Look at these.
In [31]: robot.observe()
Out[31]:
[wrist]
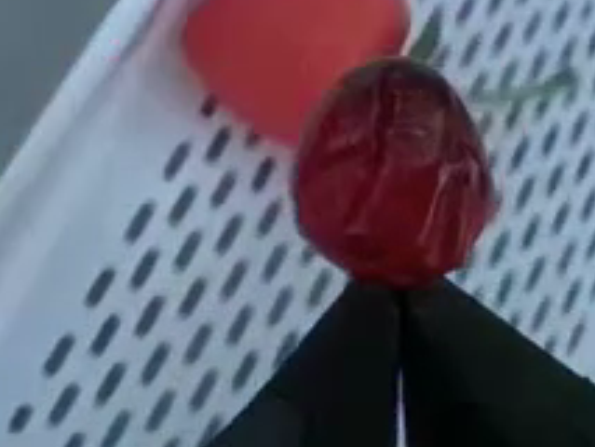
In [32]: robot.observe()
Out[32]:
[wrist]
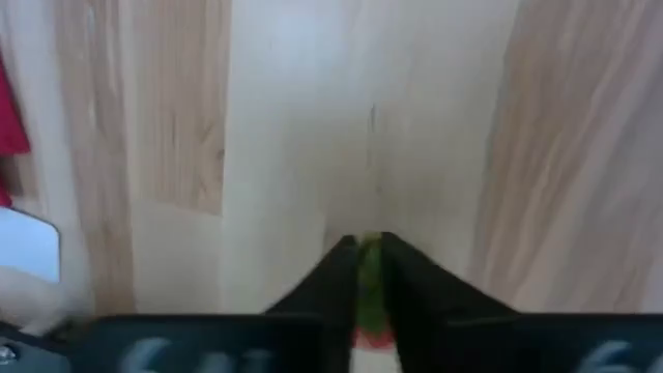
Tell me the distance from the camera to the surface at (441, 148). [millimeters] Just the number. 115
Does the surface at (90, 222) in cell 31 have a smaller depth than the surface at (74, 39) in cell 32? nope
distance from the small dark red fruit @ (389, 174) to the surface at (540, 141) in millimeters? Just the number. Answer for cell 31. 126
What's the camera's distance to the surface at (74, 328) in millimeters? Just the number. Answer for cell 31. 171
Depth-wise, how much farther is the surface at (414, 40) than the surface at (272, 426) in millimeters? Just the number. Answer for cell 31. 129
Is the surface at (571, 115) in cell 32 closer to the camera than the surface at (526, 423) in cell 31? nope
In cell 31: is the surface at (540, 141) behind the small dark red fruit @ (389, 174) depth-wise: yep
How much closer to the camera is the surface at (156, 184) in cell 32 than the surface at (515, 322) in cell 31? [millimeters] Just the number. 61
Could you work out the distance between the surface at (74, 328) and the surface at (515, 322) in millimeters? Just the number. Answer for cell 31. 96
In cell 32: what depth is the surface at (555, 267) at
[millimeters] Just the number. 121
